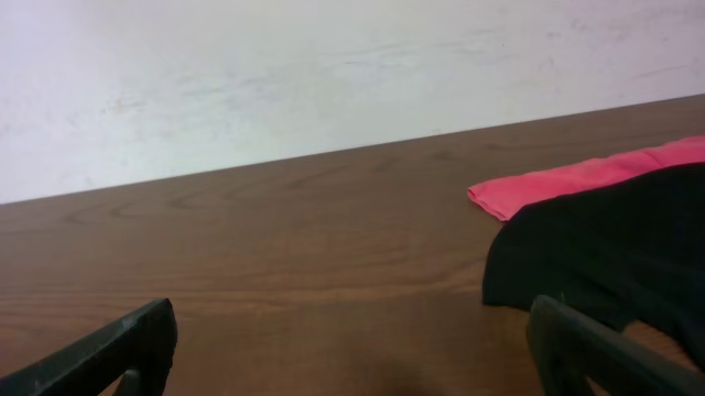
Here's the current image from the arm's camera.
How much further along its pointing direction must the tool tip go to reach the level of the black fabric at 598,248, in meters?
Approx. 0.190m.
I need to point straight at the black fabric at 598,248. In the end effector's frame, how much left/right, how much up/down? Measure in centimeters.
21.5cm right, then 9.7cm down.
